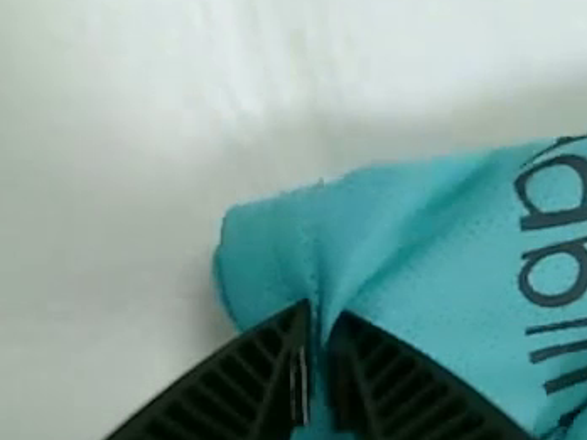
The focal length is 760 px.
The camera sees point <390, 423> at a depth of 10 cm.
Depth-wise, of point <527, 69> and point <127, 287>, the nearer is point <527, 69>.
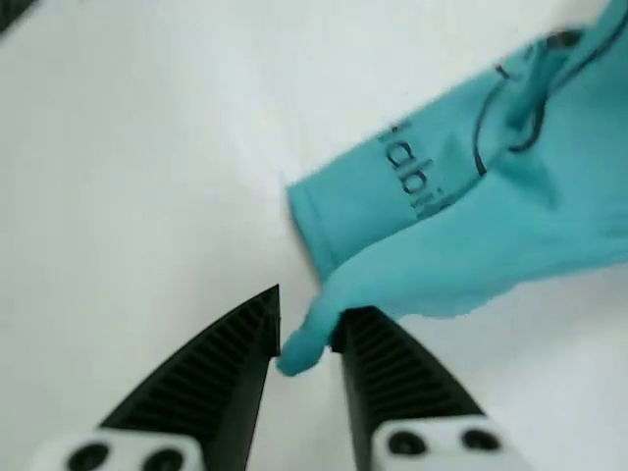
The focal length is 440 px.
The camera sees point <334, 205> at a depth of 25 cm.
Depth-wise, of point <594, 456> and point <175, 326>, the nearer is point <594, 456>.
